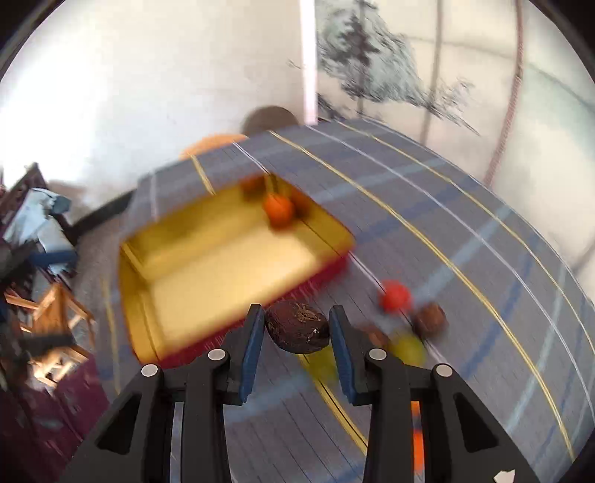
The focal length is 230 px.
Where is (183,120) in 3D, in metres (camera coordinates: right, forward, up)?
(-0.796, 1.270, 0.925)

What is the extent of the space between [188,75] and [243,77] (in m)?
0.40

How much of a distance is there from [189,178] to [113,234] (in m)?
1.42

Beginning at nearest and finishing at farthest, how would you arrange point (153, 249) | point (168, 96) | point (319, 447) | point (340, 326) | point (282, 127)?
point (340, 326)
point (319, 447)
point (153, 249)
point (168, 96)
point (282, 127)

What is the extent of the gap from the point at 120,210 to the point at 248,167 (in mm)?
1654

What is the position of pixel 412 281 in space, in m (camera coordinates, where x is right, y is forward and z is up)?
(0.135, 0.240, -0.034)

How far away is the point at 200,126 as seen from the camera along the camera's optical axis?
1.37m

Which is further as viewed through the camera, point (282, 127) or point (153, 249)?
point (282, 127)

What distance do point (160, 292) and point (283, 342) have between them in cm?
21.2

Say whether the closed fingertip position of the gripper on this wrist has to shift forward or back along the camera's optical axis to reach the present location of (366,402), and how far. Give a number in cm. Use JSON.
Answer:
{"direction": "back", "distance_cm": 6.9}

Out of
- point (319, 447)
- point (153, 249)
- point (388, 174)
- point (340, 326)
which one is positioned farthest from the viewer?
point (388, 174)

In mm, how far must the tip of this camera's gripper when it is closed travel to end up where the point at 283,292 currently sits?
66

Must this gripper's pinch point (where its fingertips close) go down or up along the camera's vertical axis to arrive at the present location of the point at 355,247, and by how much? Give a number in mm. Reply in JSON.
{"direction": "up", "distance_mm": 43}

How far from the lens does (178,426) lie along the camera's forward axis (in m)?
0.15

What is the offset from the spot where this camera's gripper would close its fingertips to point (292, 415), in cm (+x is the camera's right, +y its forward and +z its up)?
(-0.5, 2.7, -10.0)

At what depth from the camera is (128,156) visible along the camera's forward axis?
47.87 inches

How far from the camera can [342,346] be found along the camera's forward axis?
8.1 centimetres

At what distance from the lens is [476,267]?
0.810ft

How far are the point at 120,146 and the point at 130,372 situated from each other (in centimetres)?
168.4

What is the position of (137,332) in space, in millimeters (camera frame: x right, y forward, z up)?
(-149, 167, -75)

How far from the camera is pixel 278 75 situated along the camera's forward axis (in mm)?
1351

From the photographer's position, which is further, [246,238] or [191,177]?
[191,177]

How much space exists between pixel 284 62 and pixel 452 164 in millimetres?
1543

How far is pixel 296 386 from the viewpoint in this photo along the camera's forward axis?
0.17 meters

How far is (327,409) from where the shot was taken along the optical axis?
0.16 metres

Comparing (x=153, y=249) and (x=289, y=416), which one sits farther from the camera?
(x=153, y=249)

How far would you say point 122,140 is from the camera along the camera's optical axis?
1.11m
